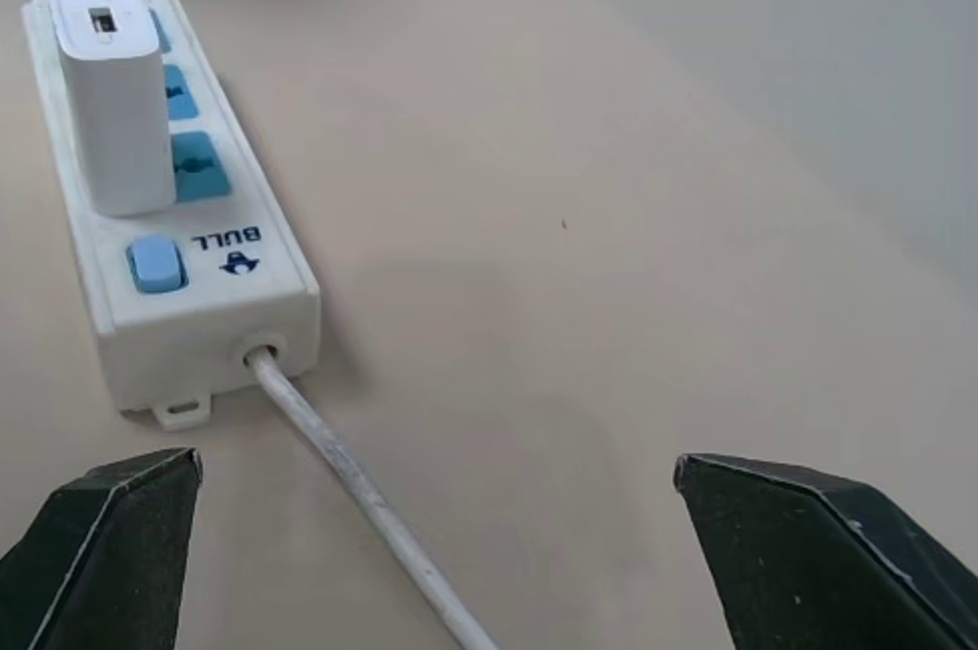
how wide would u say the blue switch @ [153, 263] is
Report lengths in meters. A rough figure will do.
Answer: 0.01 meters.
From where this photo was taken, how far away is the blue switch @ [153, 263] in meters? A rough figure will do.
Answer: 0.19 meters.
